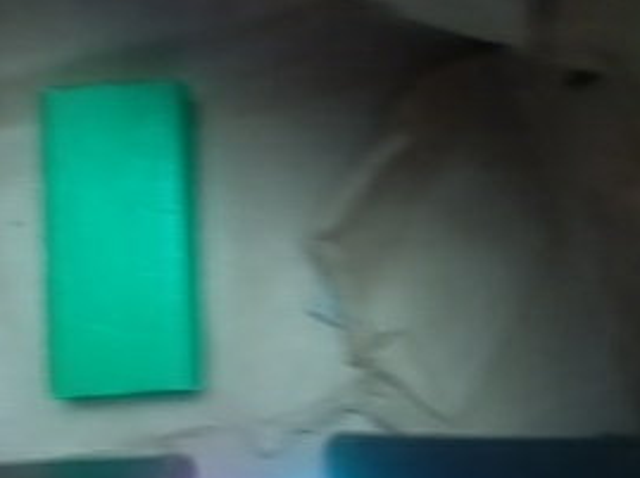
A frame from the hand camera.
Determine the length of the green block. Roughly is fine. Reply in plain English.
7 centimetres or so.

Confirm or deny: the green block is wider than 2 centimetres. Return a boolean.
True

